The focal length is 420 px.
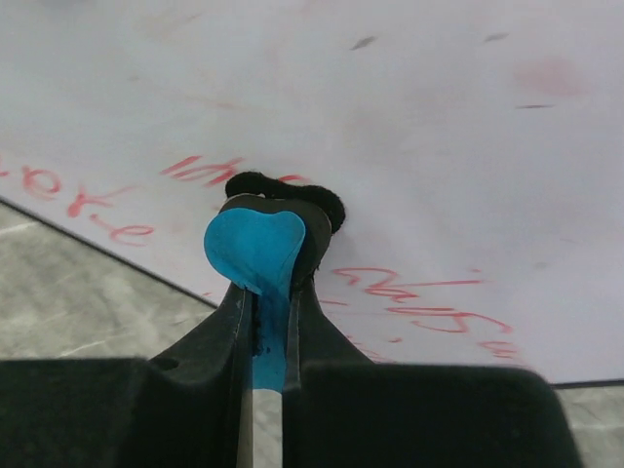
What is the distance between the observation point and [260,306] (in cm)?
11.6

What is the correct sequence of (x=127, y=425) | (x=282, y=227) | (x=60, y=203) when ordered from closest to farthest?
1. (x=127, y=425)
2. (x=282, y=227)
3. (x=60, y=203)

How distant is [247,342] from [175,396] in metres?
0.05

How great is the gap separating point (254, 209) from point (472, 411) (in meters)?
0.10

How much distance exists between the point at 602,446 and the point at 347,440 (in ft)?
1.28

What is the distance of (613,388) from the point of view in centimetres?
31.7

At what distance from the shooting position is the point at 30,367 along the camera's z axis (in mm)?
34

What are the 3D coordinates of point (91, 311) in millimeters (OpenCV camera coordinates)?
(-127, 45, 237)

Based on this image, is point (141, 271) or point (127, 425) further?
point (141, 271)

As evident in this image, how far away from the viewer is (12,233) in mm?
223

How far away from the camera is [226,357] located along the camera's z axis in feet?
0.26

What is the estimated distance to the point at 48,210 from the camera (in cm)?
22.3

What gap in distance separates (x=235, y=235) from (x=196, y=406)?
0.249 feet

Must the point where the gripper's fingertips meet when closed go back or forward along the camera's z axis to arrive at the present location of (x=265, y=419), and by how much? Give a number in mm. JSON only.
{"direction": "back", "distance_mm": 98}

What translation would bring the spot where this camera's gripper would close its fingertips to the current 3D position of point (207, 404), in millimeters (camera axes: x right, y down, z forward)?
(0, 1, -102)

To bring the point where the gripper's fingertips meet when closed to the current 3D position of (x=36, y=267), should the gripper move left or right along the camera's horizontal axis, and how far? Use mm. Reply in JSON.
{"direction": "left", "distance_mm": 141}

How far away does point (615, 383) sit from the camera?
0.31m

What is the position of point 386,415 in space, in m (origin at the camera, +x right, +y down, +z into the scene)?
(0.006, 0.014, 0.032)

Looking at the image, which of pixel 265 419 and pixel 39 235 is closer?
pixel 265 419

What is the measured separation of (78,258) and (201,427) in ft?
0.71

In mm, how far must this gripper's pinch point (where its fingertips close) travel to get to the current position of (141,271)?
125

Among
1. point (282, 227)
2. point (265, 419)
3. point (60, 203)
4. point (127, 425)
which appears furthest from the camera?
point (60, 203)

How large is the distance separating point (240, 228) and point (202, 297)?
0.14 m

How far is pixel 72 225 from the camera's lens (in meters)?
0.23

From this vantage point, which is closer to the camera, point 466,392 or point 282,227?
point 466,392

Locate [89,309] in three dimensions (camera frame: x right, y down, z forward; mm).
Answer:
(-128, 43, 237)

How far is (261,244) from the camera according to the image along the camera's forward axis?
0.392ft
